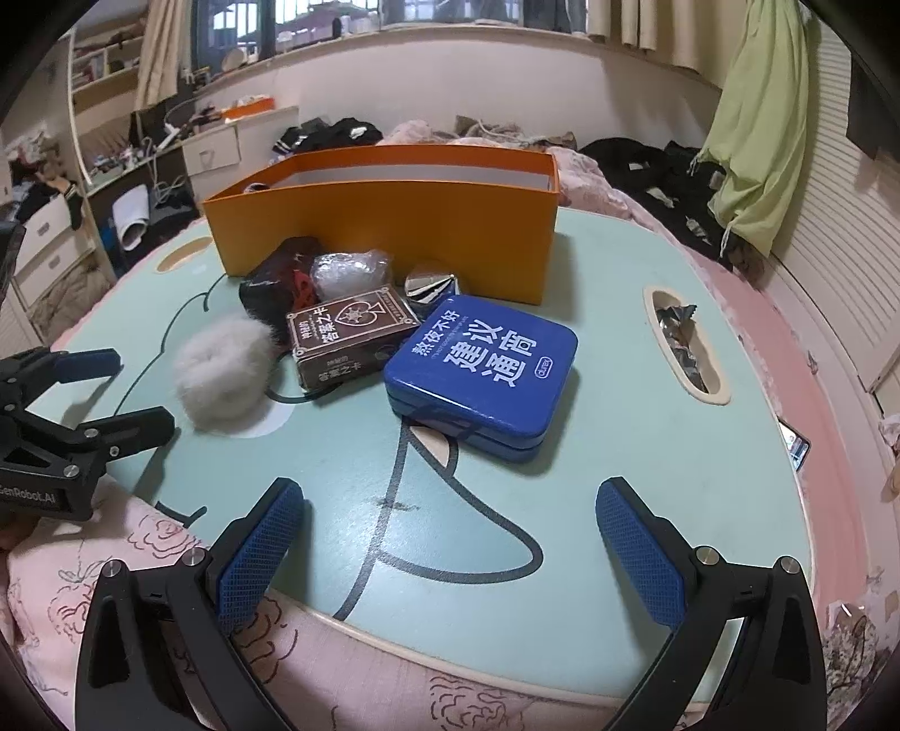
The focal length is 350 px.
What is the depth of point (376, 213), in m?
0.179
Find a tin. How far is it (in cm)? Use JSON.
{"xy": [484, 366], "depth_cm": 13.5}
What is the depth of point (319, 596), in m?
0.098
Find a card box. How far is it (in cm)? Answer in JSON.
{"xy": [349, 338], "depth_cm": 14.8}
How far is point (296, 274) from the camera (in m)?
0.174
